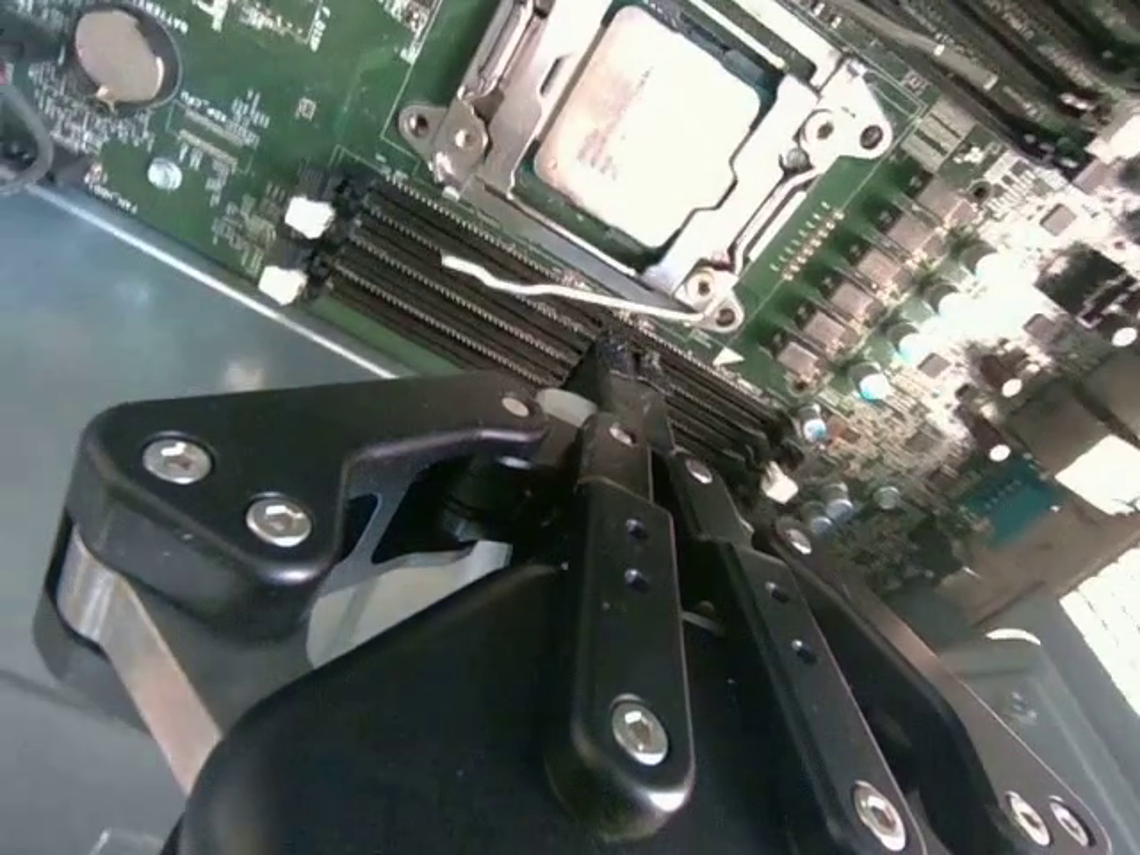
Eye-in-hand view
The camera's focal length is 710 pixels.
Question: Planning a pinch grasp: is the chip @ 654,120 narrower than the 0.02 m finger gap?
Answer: No

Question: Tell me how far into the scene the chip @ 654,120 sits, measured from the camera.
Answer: Approx. 0.161 m

